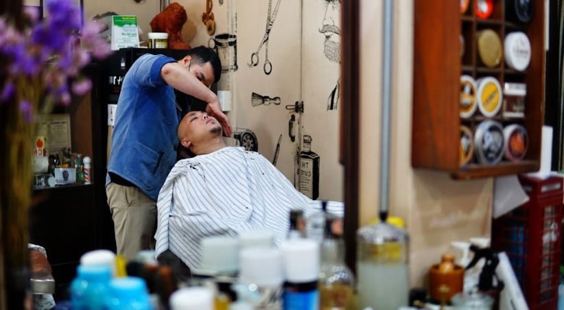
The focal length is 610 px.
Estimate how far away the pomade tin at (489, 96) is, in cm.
149.9
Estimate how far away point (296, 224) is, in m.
1.383
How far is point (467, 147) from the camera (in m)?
1.439
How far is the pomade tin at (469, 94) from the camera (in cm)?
143.5
